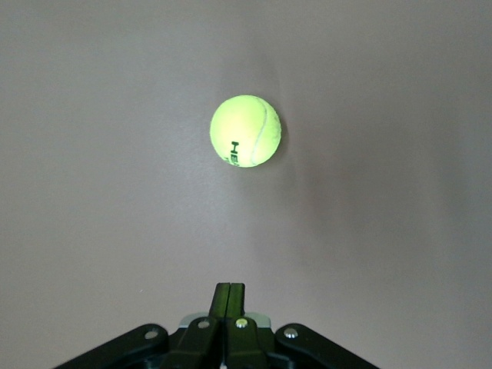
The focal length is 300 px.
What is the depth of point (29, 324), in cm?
34.8
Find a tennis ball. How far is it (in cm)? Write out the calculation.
Position in the image: (244, 124)
Edge pixels: (245, 95), (245, 167)
Size in the image = 167 - 95 = 72 px
Actual size ≈ 6.3 cm
Depth = focal length × actual size / size in the image = 300 × 6.3 / 72 = 26.2 cm
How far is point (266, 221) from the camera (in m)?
0.321
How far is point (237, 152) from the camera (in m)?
0.260
